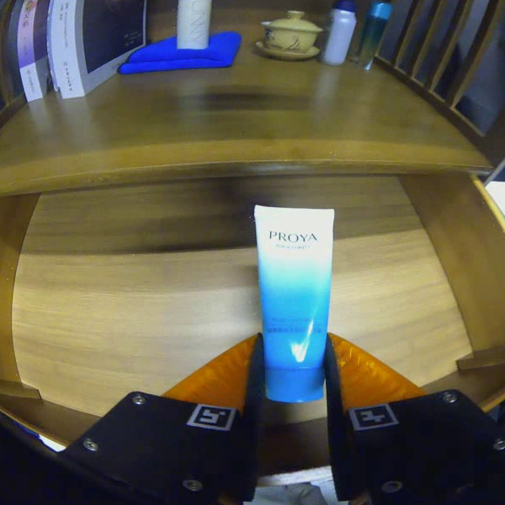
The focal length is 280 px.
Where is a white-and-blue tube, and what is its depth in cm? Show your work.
Location: (294, 287)
Edge pixels: (261, 303), (329, 306)
Apparent size = √((329 - 261)² + (306 - 303)²) = 68 px
True size ≈ 3.1 cm
Distance from the camera = focal length × true size / apparent size = 280 × 3.1 / 68 = 12.8 cm
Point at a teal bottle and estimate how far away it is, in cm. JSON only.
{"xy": [374, 32], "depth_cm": 28.8}
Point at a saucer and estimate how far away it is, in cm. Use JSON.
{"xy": [288, 55], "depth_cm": 28.3}
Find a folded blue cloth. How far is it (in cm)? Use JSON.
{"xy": [183, 53], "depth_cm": 23.9}
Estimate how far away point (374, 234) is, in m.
0.287
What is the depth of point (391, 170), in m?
0.193
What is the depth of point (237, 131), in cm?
18.1
